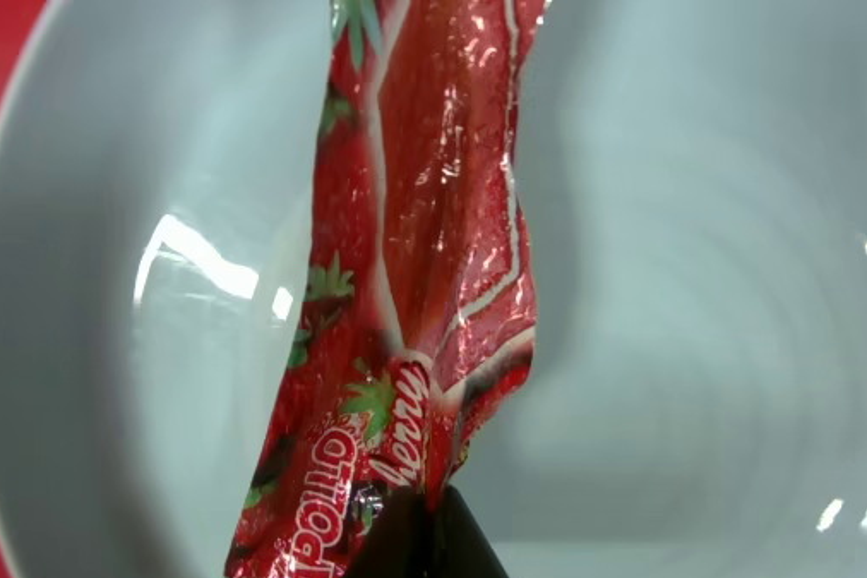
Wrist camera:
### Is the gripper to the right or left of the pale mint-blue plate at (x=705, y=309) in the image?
left

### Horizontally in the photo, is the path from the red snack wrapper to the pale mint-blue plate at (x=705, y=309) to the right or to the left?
right

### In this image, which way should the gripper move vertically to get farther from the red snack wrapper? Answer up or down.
down

